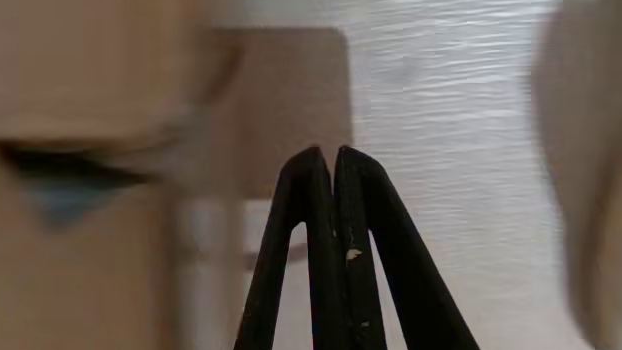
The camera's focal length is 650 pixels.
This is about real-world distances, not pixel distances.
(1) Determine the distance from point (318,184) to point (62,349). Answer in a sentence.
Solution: It comes to 12cm.
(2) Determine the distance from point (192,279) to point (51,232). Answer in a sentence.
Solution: It comes to 4cm.
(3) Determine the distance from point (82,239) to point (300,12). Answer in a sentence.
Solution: It comes to 9cm.
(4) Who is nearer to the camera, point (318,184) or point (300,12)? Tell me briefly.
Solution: Point (318,184), I think.
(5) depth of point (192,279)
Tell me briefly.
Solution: Looks like 19cm.
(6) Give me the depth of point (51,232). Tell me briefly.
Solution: Approximately 18cm.
